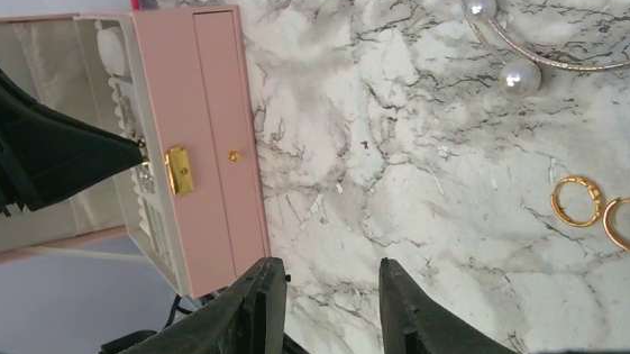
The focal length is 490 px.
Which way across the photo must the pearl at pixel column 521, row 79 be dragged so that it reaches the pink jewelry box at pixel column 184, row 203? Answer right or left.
left

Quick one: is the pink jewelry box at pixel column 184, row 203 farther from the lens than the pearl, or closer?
farther

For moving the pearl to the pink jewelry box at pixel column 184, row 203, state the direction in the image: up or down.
down

